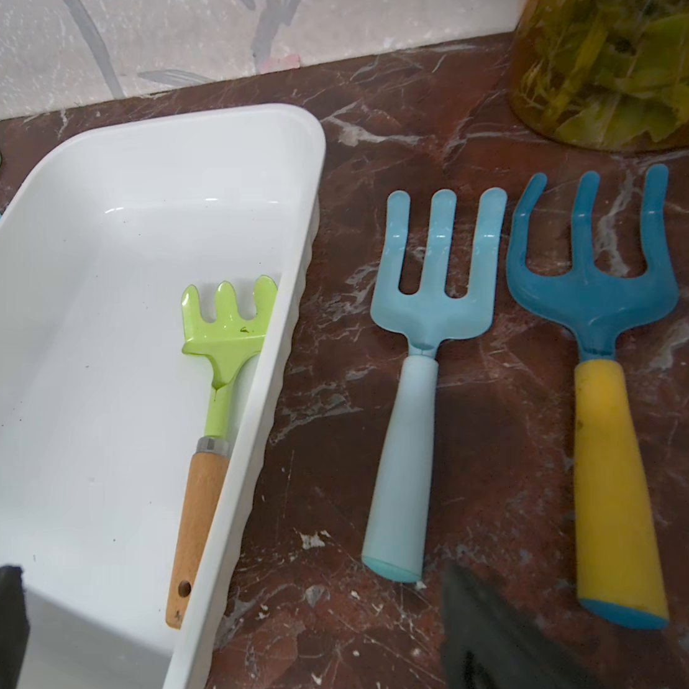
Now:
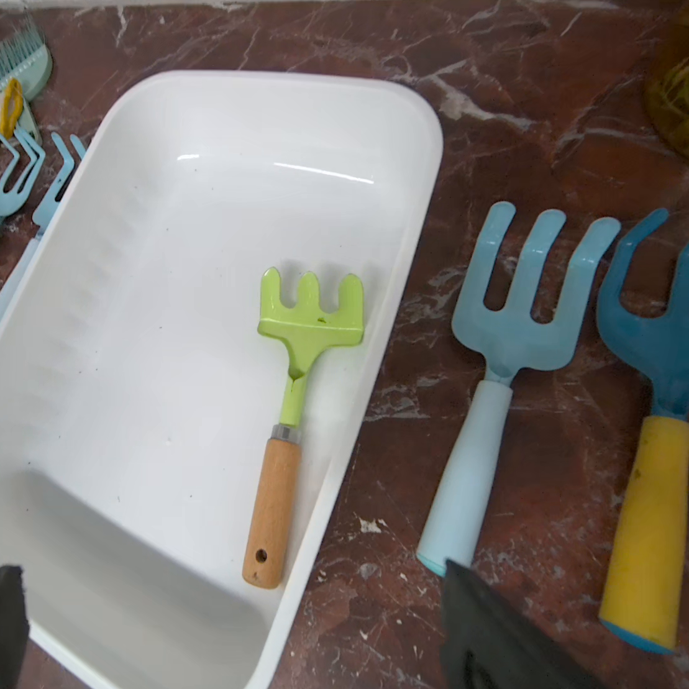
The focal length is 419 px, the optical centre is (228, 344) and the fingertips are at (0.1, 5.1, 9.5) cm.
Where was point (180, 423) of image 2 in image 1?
[102, 460]
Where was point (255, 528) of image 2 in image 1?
[179, 557]
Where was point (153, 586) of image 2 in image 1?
[64, 657]
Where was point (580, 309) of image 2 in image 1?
[491, 280]
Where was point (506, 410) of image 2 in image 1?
[435, 382]
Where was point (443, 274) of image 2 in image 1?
[359, 272]
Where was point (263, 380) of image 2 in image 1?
[187, 399]
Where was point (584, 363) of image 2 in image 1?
[507, 330]
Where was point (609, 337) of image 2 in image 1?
[524, 299]
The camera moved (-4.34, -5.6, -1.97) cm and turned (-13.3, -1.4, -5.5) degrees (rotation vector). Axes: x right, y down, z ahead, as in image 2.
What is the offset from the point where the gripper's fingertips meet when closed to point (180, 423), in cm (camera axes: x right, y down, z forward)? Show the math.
In image 1: (102, 460)
Lens distortion: small
Corrected for the turn = (102, 460) rotated by (13.3, 1.4, 5.5) degrees = (111, 348)
Disparity in y = 348 - 423 = -75 px
Pixels from centre = 348 - 344 = 4 px
Depth = (focal length * move down - pixels from centre * move ahead) / disparity = (419 * (-5.6) - 4 * (-1.97)) / (-75) = (-2346.4 - (-7.88)) / (-75) = -2338.52 / (-75) = 31.2 cm
Right of the camera ≈ -3.6 cm
Down from the camera ≈ 5.5 cm
Offset = (right, down, depth) - fingertips = (-3.6, 5.5, 31.2) - (0.1, 5.1, 9.5) = (-3.7, 0.4, 21.7) cm
Between the fingers? no
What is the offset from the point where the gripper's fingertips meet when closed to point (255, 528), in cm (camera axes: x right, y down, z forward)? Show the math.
In image 1: (179, 557)
Lens distortion: small
Corrected for the turn = (179, 557) rotated by (13.3, 1.4, 5.5) degrees = (179, 441)
Disparity in y = 441 - 528 = -87 px
Pixels from centre = 441 - 344 = 97 px
Depth = (focal length * move down - pixels from centre * move ahead) / disparity = (419 * (-5.6) - 97 * (-1.97)) / (-87) = (-2346.4 - (-191.09)) / (-87) = -2155.31 / (-87) = 24.8 cm
Right of the camera ≈ 1.6 cm
Down from the camera ≈ 10.2 cm
Offset = (right, down, depth) - fingertips = (1.6, 10.2, 24.8) - (0.1, 5.1, 9.5) = (1.5, 5.1, 15.3) cm
Between the fingers? no
